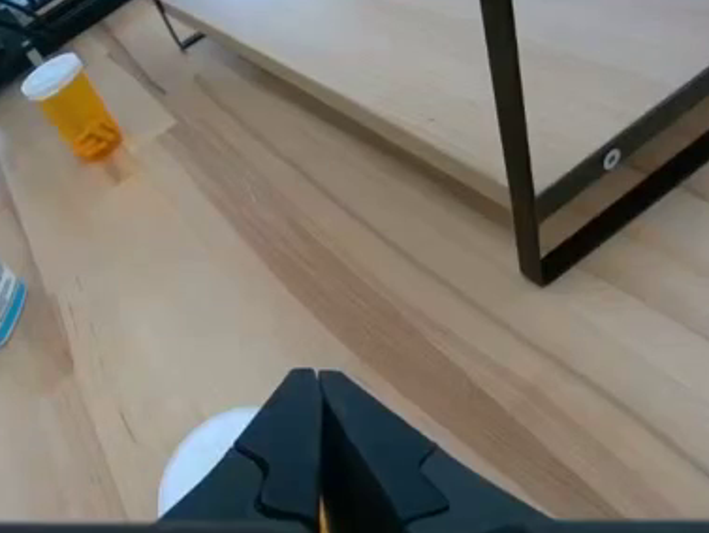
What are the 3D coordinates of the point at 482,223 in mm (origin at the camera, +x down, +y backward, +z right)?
(-19, -284, 56)

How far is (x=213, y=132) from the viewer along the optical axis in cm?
40.8

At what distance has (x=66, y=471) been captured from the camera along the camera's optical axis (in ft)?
0.839

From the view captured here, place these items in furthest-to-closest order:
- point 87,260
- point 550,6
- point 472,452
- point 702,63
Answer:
point 87,260 > point 550,6 > point 702,63 > point 472,452

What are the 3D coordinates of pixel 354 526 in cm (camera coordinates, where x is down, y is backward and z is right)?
(3.3, -7.8, 0.0)

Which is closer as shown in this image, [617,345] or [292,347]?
[617,345]

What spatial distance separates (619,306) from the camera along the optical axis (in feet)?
0.782

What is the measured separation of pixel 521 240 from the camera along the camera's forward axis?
244mm

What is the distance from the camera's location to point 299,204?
330 mm

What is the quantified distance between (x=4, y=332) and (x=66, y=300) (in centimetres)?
4.0

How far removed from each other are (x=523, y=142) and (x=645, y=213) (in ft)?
0.273

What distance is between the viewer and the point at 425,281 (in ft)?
0.890

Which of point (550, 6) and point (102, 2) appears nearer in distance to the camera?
point (550, 6)

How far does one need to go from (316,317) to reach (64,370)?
0.139 m

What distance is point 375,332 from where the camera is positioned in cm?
26.1

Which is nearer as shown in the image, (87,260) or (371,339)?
(371,339)

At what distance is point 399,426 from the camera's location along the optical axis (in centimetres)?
8.2

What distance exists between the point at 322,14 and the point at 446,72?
115 mm

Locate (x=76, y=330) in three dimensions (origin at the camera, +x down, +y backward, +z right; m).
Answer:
(0.035, -0.317, -0.153)

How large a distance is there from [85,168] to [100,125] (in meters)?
0.037

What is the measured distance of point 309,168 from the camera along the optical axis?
13.71 inches

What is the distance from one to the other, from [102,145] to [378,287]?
0.269 meters

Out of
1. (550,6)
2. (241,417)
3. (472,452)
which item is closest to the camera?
(241,417)
